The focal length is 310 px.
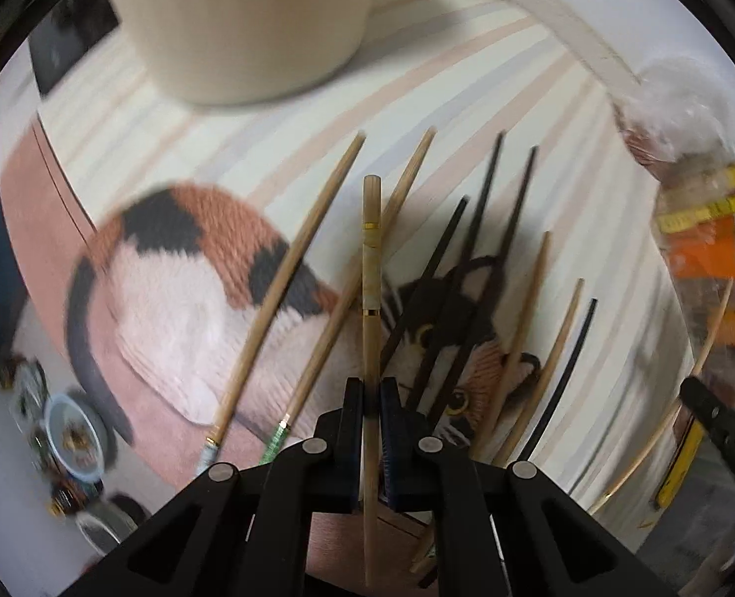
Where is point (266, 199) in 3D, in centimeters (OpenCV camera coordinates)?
(-5.4, -5.3, 15.0)

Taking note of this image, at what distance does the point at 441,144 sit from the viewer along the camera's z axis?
0.17 meters

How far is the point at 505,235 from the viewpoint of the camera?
0.17 meters

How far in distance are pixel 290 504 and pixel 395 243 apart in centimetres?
13.5

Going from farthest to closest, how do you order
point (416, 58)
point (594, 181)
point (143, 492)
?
1. point (594, 181)
2. point (416, 58)
3. point (143, 492)

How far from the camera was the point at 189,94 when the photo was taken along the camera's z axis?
0.417ft

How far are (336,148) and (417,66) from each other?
0.325 ft

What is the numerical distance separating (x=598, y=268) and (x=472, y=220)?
12.3 cm

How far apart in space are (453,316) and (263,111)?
0.549 feet

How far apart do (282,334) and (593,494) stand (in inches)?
12.61

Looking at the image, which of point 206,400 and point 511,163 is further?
point 511,163

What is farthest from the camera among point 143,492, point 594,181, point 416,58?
point 594,181

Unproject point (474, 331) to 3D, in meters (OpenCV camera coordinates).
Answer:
(0.061, 0.019, 0.165)

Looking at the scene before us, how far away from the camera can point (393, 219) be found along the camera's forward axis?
0.16 metres

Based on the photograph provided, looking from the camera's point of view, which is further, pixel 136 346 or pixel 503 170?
pixel 503 170

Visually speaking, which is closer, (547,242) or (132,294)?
(132,294)

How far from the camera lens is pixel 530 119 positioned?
18.2 cm

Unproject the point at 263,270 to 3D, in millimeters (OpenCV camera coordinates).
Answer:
(-53, -15, 148)

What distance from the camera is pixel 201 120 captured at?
0.14 m

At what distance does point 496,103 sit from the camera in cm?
17.7

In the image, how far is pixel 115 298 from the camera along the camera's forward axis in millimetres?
131

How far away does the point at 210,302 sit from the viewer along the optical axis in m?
0.14
